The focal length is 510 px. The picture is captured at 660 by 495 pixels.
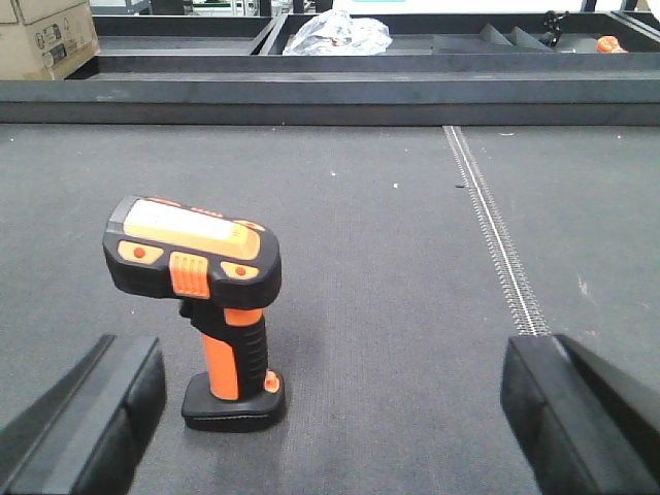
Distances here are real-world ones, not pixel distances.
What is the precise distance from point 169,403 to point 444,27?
1587 millimetres

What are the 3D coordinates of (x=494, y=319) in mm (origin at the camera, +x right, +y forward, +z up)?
(157, 496, -84)

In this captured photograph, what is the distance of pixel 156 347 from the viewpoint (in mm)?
109

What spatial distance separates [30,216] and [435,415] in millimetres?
551

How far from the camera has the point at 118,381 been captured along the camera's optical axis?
95mm

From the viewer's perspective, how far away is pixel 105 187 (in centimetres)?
71.4

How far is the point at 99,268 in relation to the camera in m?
0.566

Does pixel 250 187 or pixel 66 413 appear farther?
pixel 250 187

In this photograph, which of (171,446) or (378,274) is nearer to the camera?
(171,446)

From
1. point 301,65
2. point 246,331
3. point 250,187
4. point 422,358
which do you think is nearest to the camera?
point 246,331

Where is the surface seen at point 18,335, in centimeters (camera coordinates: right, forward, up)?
(-29.2, 48.4, -9.7)

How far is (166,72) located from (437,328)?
86.1 cm

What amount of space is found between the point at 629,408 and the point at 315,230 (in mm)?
549

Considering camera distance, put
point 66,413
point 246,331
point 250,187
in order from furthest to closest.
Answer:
1. point 250,187
2. point 246,331
3. point 66,413

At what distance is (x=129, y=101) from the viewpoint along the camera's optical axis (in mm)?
872

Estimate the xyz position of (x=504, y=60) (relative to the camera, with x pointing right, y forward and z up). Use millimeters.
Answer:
(353, 1054, 349)

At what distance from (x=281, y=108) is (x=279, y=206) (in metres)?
0.265

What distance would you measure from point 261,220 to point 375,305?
0.662 ft

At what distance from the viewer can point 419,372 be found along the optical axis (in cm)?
44.3

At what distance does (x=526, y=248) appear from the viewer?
588mm

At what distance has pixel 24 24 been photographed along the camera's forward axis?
850mm

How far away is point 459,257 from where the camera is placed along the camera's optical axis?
0.576m

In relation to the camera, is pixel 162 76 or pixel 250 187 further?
pixel 162 76
